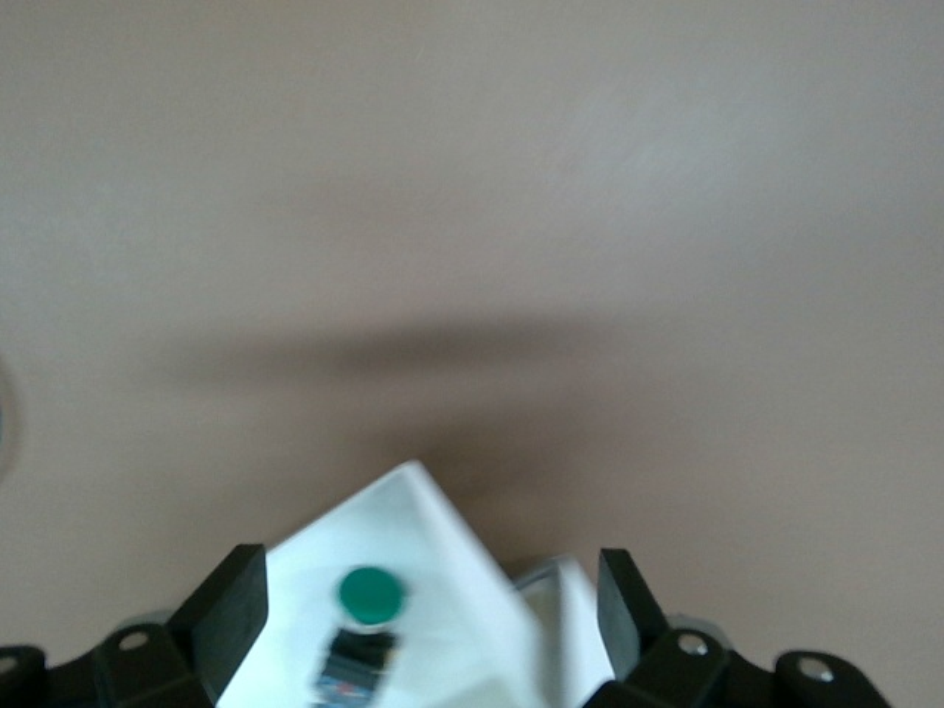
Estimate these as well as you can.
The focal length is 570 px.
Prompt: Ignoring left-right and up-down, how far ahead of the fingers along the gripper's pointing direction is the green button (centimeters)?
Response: ~13.5 cm

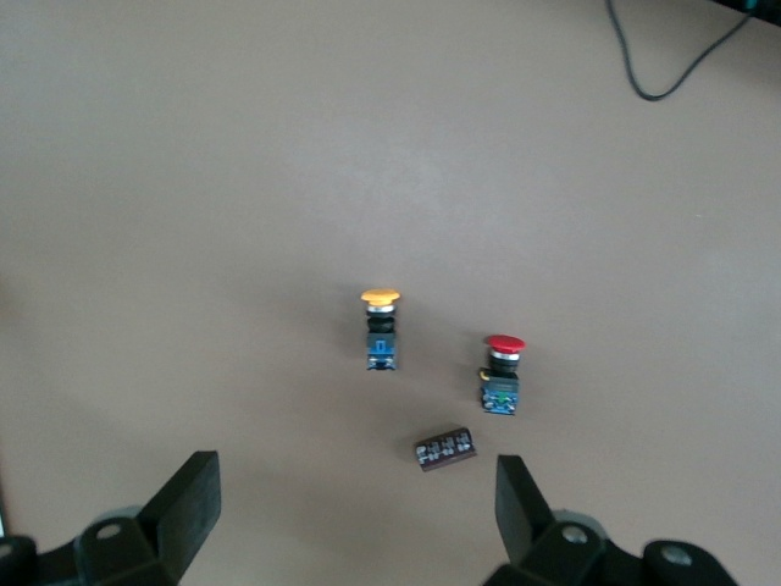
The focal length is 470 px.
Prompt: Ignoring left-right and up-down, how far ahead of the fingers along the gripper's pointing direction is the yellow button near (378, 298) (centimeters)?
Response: ~31.4 cm

